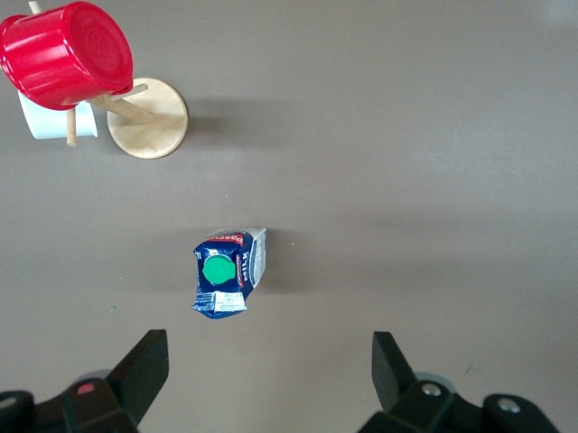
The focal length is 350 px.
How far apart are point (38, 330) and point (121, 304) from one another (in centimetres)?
15.4

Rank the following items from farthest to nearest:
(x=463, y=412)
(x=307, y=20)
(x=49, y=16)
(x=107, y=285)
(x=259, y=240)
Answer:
1. (x=107, y=285)
2. (x=307, y=20)
3. (x=259, y=240)
4. (x=49, y=16)
5. (x=463, y=412)

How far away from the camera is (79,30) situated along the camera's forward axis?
0.877 ft

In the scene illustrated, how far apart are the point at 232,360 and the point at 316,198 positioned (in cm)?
31.5

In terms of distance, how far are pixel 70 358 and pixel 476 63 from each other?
0.837 meters

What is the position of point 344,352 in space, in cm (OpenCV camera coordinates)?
(9.1, 22.8, 60.4)

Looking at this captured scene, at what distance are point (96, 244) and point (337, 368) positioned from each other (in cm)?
46.2

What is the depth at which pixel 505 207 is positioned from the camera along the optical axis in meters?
0.575

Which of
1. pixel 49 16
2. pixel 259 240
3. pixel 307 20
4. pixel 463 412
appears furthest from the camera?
pixel 307 20

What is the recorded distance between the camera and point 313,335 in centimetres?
60.0

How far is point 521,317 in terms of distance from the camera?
59.7 cm

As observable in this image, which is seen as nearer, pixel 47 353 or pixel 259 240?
pixel 259 240

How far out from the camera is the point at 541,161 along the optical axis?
0.566 meters

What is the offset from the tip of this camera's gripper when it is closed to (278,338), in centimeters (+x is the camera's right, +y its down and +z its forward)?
(-1.2, 14.1, 43.7)

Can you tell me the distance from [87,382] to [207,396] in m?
0.576

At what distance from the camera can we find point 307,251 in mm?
583

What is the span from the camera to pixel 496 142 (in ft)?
1.846

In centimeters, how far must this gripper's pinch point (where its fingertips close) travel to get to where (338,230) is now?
42.6

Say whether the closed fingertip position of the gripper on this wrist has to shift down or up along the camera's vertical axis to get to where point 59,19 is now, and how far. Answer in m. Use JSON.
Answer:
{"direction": "up", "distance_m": 0.212}

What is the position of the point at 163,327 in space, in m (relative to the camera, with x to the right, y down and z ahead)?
(-0.220, 0.183, 0.598)

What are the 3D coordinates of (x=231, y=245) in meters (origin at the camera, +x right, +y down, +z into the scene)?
(-0.069, 0.029, 0.399)

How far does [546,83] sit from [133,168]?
67.7 cm

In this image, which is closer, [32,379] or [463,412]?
[463,412]

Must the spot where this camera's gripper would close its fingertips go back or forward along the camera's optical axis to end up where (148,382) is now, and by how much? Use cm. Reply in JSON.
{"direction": "back", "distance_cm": 3.2}

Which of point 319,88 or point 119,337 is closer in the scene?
point 319,88

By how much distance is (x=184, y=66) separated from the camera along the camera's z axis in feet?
1.800

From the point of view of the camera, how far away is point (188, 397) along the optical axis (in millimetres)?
613
